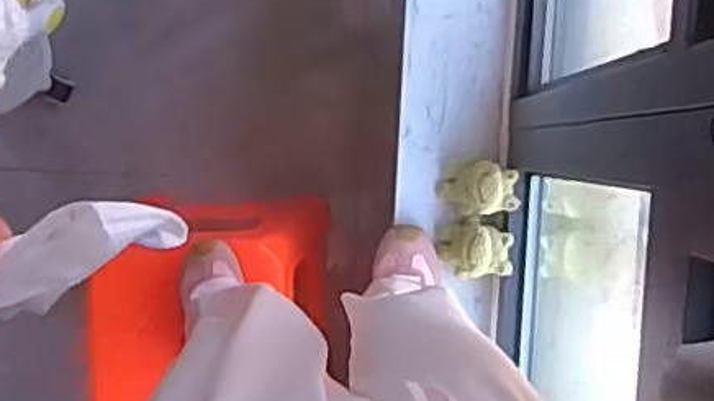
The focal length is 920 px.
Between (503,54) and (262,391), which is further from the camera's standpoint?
(503,54)

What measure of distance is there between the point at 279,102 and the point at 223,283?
27.06 inches

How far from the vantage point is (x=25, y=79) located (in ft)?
5.051

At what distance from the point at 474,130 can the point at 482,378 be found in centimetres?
69.2

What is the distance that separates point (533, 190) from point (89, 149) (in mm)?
921

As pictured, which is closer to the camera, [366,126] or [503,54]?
[503,54]

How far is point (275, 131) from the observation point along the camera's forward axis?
186.4 cm

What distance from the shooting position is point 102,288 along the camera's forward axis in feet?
4.276

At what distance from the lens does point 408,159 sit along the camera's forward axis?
1280 millimetres

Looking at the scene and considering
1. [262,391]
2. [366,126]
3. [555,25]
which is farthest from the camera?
[366,126]

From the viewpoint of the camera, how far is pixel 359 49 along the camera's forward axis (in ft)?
5.921

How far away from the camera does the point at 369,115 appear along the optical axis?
183.6 cm

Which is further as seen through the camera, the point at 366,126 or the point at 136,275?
the point at 366,126

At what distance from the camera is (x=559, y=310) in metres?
1.256

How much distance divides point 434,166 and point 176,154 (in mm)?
731

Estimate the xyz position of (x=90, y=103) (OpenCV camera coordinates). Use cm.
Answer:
(-50.6, -18.4, 172.9)

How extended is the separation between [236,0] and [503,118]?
2.377 ft

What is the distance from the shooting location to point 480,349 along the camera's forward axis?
675mm

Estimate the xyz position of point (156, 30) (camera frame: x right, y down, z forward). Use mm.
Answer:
(-384, -326, 1751)

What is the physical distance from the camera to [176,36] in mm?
1770

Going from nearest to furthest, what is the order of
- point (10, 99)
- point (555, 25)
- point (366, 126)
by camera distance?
point (555, 25) < point (10, 99) < point (366, 126)

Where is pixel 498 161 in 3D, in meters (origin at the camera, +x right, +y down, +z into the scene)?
(0.194, -0.054, 1.265)

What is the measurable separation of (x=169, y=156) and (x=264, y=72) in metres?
0.253
